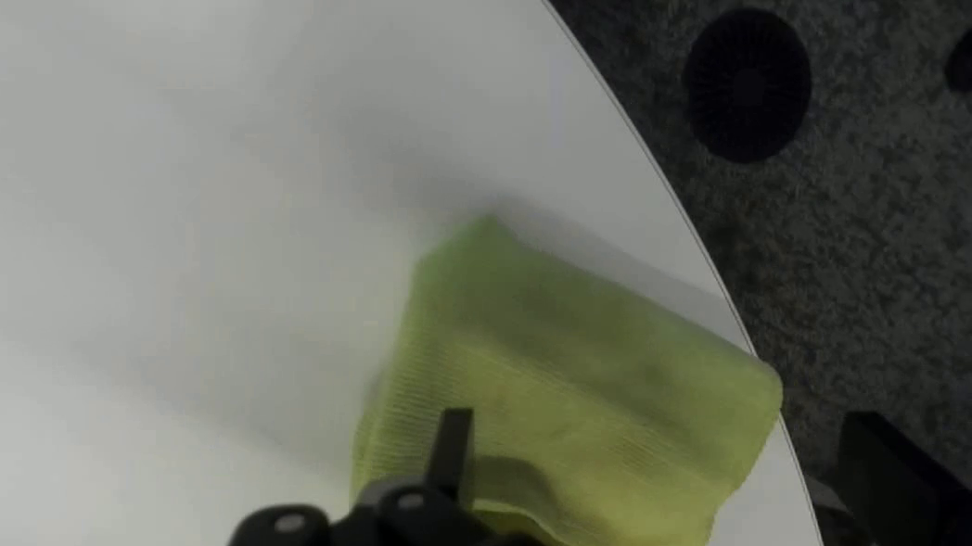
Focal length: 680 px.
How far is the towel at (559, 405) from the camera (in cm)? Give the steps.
Physical size ≈ 13.0 cm
Edges: (395, 345), (746, 475)
Size in the image = √((746 − 395)² + (475 − 345)²) = 374 px
Distance = focal length × physical size ÷ size in the image = 680 × 13.0 ÷ 374 = 23.6 cm
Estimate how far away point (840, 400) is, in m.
1.161
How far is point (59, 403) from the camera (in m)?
0.208
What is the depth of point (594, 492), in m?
0.233
